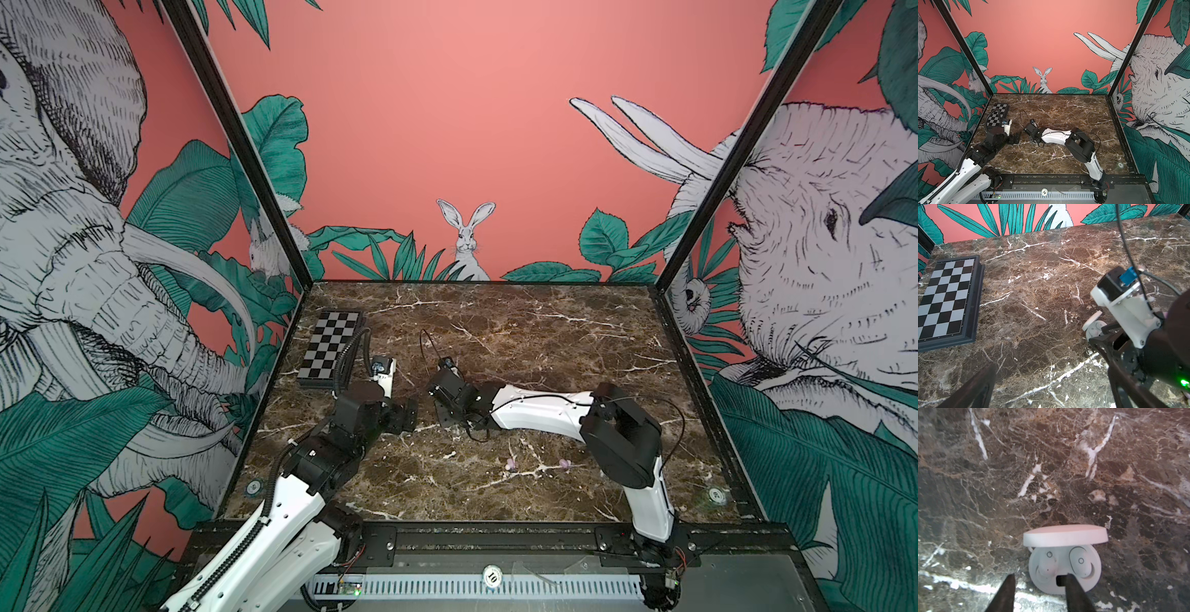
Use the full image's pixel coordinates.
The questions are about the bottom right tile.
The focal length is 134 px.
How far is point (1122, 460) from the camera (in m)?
0.136
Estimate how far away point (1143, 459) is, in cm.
13.5
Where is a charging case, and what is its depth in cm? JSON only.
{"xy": [1043, 587], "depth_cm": 11.1}
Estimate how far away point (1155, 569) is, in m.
0.121
